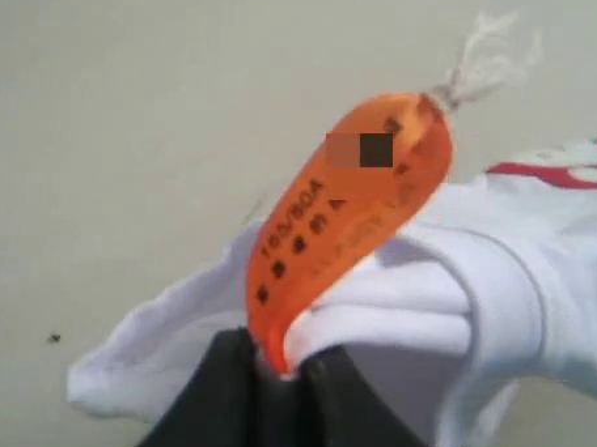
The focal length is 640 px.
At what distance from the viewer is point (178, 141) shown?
525 mm

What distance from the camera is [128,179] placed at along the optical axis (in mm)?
522

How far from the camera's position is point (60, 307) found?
49.5 cm

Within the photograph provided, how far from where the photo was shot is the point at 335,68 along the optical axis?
52.3 cm

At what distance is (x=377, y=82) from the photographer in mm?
514

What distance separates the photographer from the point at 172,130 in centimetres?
52.9

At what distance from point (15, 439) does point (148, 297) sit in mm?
139

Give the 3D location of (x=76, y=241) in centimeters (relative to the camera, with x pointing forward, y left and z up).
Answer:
(51.1, 17.8, -1.4)

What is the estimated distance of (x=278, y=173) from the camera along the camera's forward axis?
19.81 inches

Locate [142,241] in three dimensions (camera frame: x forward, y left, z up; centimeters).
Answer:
(50.3, 12.3, -1.4)

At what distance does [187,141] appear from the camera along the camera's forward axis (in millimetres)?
524

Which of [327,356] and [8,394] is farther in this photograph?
[8,394]

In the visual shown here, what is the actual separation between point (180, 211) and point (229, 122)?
84 mm

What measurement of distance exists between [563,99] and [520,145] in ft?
0.16

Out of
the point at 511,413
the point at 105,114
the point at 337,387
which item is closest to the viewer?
the point at 337,387

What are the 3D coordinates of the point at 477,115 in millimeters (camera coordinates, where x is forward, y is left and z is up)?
(494, -135, 82)

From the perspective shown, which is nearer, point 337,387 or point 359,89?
point 337,387

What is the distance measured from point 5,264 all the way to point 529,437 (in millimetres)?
405

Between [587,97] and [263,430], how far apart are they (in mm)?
454

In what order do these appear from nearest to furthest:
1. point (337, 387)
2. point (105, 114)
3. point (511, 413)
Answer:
point (337, 387) < point (511, 413) < point (105, 114)

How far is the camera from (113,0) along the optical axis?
1.900 ft

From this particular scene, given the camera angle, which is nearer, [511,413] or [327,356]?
[327,356]

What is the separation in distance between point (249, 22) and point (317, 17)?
0.193ft
